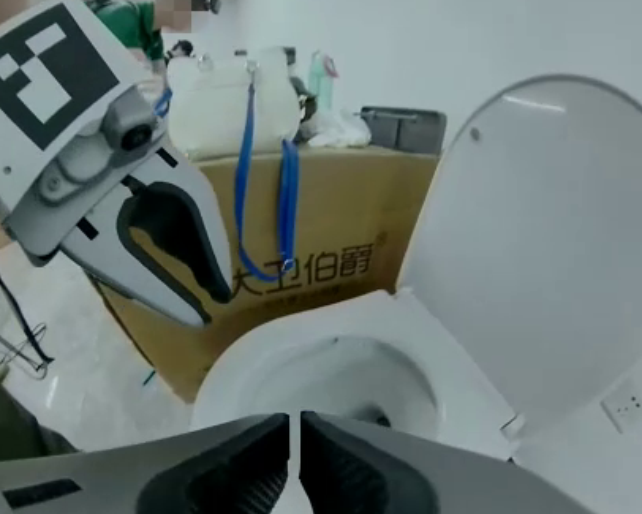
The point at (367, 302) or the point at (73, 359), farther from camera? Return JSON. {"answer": "point at (73, 359)"}
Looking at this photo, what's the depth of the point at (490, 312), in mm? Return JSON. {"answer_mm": 316}
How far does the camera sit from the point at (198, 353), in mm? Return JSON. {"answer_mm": 506}
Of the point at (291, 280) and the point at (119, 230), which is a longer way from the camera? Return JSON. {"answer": "point at (291, 280)"}
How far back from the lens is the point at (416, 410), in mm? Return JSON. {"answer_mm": 385}
